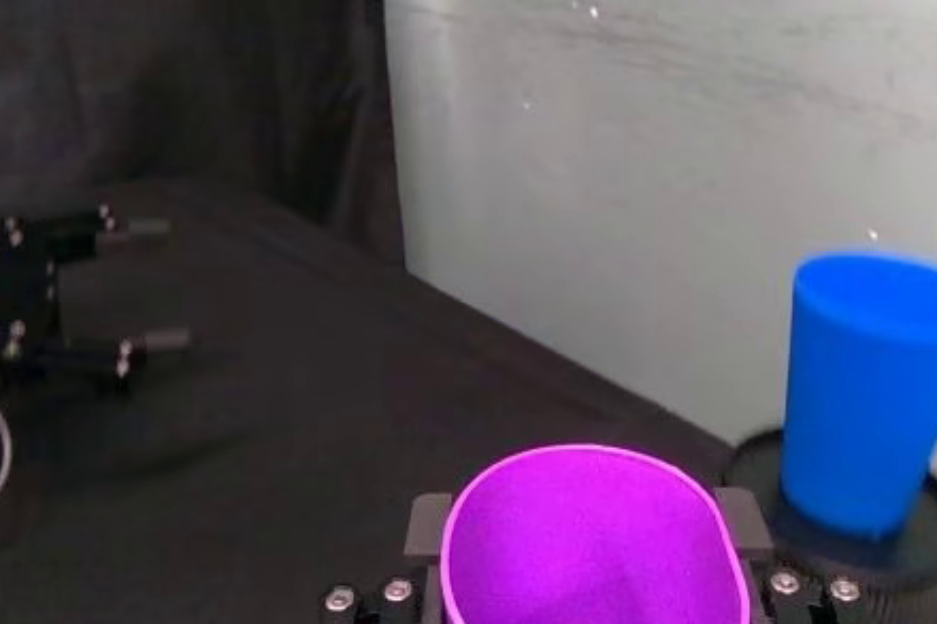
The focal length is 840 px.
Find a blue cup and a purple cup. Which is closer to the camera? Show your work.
Blue cup: pixel (889, 331), depth ≈ 24.9 cm
Purple cup: pixel (590, 565), depth ≈ 16.9 cm
Comparison: 16.9 < 24.9
Closer: purple cup
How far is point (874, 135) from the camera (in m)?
0.687
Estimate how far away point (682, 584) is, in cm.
16.0
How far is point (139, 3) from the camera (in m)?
0.789
